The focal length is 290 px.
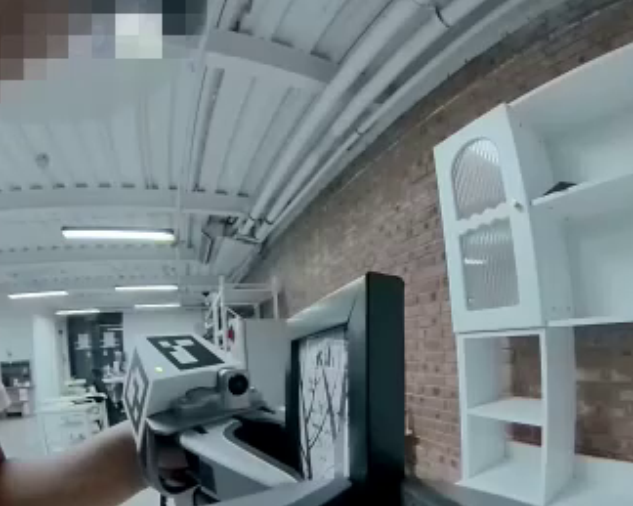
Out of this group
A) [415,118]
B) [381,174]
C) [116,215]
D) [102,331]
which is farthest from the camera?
[102,331]

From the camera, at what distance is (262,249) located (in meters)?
3.936

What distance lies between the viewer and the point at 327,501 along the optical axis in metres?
0.072

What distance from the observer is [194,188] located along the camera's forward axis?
118.33 inches

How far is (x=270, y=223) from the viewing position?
3.005 metres

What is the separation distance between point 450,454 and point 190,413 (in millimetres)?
1354

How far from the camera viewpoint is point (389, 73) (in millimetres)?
1417

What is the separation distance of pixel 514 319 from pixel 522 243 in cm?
22.1

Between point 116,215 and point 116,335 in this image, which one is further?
point 116,335

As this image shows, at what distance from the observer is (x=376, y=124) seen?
5.962 ft

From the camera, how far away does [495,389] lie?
821 mm

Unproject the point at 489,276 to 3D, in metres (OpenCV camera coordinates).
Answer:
(0.535, 0.052, 0.828)

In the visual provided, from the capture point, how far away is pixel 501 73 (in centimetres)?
106.3

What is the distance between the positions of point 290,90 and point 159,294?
11.603ft

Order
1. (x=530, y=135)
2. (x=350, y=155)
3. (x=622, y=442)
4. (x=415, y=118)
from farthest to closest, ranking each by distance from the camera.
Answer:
(x=350, y=155) → (x=415, y=118) → (x=530, y=135) → (x=622, y=442)

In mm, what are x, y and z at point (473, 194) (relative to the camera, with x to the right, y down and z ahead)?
(509, -218, 919)

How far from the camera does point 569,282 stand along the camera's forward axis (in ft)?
1.973

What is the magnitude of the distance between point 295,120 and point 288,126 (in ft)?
0.276

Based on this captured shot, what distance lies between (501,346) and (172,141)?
8.478 ft

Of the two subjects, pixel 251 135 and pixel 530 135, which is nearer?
pixel 530 135

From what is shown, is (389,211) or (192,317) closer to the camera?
(389,211)

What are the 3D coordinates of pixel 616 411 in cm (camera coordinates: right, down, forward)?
(74.0, 34.7, 42.4)

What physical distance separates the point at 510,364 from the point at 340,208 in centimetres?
170.5
